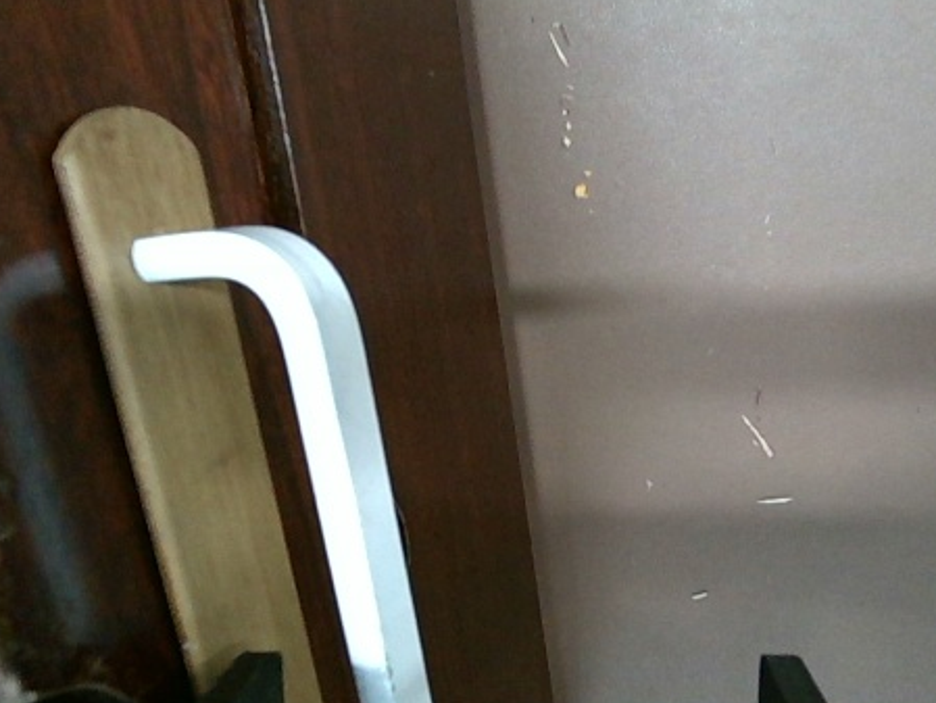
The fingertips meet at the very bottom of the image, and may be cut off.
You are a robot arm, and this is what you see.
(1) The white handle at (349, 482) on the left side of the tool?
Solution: Yep
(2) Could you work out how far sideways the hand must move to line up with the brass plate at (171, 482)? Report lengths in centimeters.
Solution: 5.6 centimeters to the left
